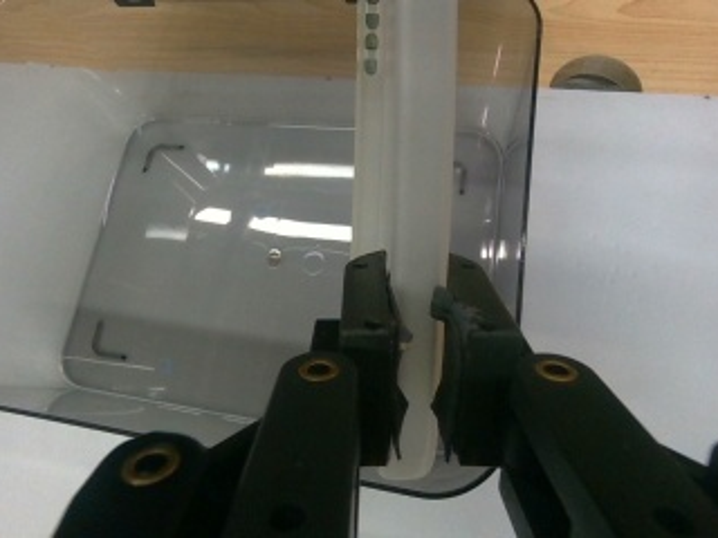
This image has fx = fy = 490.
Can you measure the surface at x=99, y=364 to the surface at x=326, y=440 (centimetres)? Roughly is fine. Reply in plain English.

My estimate is 25 cm.

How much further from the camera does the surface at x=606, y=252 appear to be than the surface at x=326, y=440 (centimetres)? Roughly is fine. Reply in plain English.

17 cm, approximately.

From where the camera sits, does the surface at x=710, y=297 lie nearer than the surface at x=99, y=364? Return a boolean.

True

